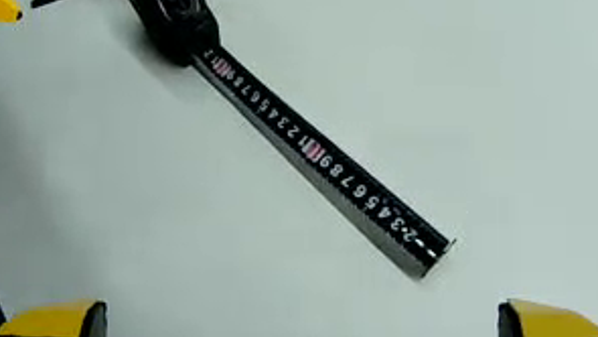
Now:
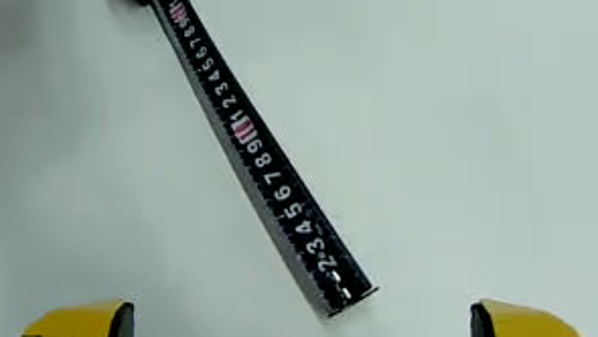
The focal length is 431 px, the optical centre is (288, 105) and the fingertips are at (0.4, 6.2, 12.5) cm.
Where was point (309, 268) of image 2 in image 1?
[399, 242]
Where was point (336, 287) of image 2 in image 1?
[423, 250]
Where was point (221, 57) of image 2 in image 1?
[275, 96]
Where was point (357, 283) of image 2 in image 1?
[437, 242]
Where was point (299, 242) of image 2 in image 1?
[384, 225]
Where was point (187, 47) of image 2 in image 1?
[241, 95]
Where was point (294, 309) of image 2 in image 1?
[387, 279]
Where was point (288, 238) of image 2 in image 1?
[376, 224]
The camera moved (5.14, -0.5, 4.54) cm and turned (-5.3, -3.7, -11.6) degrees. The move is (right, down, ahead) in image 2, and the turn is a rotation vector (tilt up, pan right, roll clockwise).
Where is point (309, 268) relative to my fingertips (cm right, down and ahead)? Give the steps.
Same point in image 1: (399, 242)
Lens distortion: small
Without the rotation = (399, 242) rotated by (5.3, 3.7, 11.6) degrees = (400, 223)
Parallax in x = 400 - 309 = 91 px
Pixels from centre = 400 - 288 = 112 px
Depth = (focal length * move right - pixels from centre * move ahead) / parallax = (431 * 5.14 - 112 * 4.54) / 91 = (2215.34 - 508.48) / 91 = 1706.86 / 91 = 18.8 cm
Right of the camera ≈ 0.9 cm
Down from the camera ≈ 7.5 cm
From the fingertips = (right, down, depth) - fingertips = (0.9, 7.5, 18.8) - (0.4, 6.2, 12.5) = (0.5, 1.3, 6.3) cm
Is that point where the fingertips would close? no
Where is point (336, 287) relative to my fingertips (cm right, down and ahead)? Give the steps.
Same point in image 1: (423, 250)
Lens distortion: too large to triangulate
Estimated depth ≈ 17.4 cm
Right of the camera ≈ 2.1 cm
Down from the camera ≈ 7.8 cm
From the fingertips = (right, down, depth) - fingertips = (2.1, 7.8, 17.4) - (0.4, 6.2, 12.5) = (1.7, 1.6, 4.9) cm
Is that point where the fingertips would close? no
